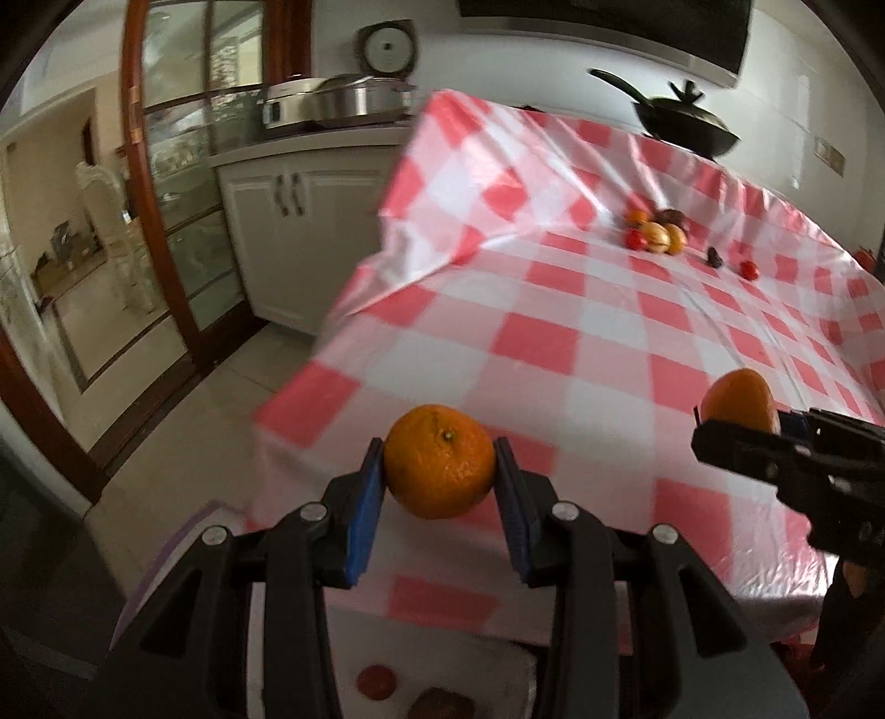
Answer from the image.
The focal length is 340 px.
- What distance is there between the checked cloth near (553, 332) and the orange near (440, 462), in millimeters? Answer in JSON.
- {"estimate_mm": 172}
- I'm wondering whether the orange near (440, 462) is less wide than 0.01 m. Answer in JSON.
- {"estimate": false}
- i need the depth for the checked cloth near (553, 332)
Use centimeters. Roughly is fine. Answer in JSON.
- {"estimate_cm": 24}
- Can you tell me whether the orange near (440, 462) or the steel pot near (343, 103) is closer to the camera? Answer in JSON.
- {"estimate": "orange"}
